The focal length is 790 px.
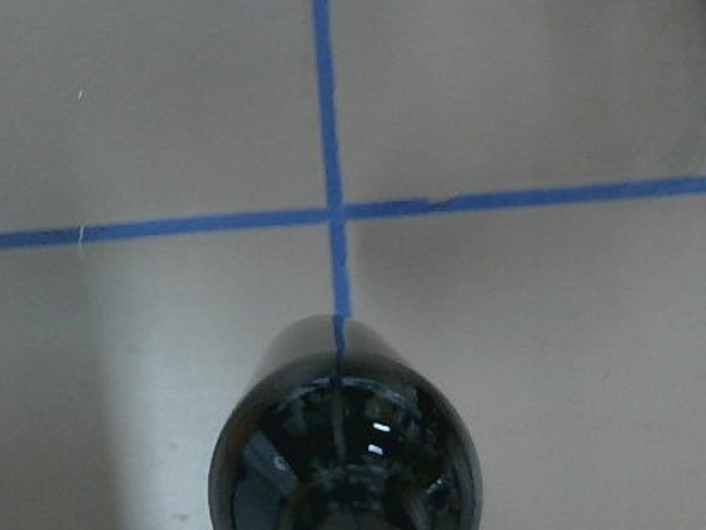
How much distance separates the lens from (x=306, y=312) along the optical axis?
451 mm

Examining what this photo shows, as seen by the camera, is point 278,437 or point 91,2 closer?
point 278,437

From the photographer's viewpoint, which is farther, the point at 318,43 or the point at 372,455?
the point at 318,43

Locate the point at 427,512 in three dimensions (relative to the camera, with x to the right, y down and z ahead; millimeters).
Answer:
(18, 61, 193)

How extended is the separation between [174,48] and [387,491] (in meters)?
0.332

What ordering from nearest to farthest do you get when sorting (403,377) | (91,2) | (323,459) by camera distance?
1. (323,459)
2. (403,377)
3. (91,2)

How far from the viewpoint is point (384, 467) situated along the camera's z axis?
0.192m

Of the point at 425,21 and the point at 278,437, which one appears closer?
the point at 278,437

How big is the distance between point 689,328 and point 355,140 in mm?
216

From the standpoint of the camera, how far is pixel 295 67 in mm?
442

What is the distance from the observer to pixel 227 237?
17.62 inches

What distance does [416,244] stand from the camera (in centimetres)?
44.9

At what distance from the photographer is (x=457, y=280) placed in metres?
0.451

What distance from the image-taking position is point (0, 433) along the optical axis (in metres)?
0.453

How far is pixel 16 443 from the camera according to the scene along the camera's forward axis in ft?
1.489

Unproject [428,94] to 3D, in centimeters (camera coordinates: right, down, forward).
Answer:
(4.2, -9.5, 44.4)

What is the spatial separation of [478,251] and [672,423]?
5.86 inches

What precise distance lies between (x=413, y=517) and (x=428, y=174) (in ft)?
0.964

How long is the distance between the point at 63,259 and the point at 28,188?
46 mm

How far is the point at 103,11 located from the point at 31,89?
60 mm

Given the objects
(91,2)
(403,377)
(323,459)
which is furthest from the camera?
(91,2)

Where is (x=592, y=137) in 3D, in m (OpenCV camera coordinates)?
(0.132, -0.070, 0.447)

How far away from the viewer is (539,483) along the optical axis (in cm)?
45.9
